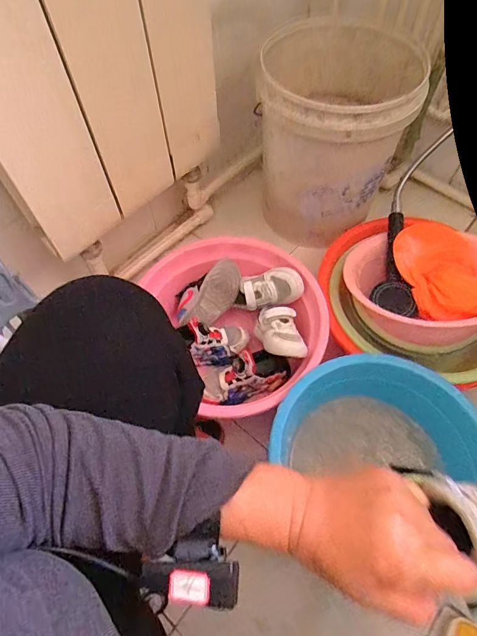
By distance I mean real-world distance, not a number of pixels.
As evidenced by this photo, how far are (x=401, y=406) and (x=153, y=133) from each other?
0.658m

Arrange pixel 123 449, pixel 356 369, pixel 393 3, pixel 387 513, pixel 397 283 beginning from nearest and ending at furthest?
pixel 387 513
pixel 123 449
pixel 356 369
pixel 397 283
pixel 393 3

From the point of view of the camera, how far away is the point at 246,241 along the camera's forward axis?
0.797m

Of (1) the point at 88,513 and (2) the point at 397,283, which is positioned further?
(2) the point at 397,283

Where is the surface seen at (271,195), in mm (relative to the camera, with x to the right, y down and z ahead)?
(73, -273, 864)

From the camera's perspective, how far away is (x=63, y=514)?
0.264 metres

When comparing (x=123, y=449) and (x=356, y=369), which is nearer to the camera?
(x=123, y=449)

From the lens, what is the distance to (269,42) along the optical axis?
2.466 ft

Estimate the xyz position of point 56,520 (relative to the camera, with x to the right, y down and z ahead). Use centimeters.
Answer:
(-12.3, 13.7, 26.3)

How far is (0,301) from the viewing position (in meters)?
0.518

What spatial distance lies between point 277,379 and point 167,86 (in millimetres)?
557

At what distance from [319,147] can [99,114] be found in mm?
377

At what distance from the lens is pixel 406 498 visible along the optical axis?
10.54 inches

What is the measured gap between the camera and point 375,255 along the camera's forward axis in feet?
2.565

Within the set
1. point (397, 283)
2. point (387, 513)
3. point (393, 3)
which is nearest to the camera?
point (387, 513)

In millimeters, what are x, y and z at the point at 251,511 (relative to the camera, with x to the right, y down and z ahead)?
(9, 137, 275)

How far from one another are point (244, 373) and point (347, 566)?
18.10 inches

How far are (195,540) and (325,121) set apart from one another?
631mm

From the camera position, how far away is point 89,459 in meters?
0.269

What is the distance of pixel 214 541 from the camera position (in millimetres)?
289

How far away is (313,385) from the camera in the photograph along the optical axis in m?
0.634

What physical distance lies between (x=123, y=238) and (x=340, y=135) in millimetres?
461
